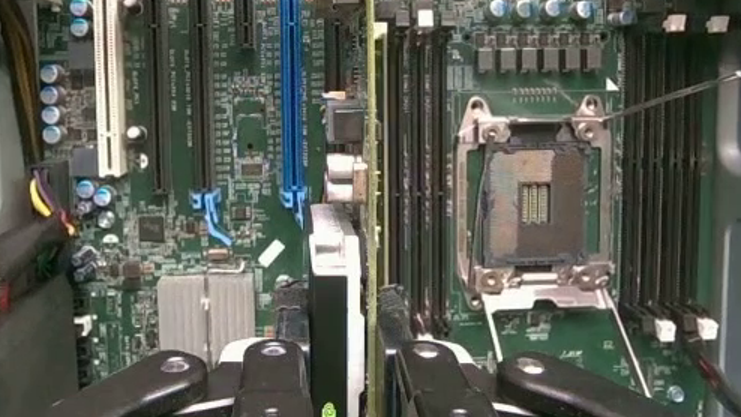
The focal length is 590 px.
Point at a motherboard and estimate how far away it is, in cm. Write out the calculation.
Location: (536, 12)
Edges: (42, 119), (709, 135)
Apparent span = sqrt((709 - 42)^2 + (135 - 119)^2) = 667 px
Actual span: about 31.7 cm
Distance = focal length * actual span / apparent span = 590 * 31.7 / 667 = 28.0 cm
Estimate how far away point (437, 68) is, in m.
0.276
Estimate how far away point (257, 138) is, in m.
0.276
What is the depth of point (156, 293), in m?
0.278
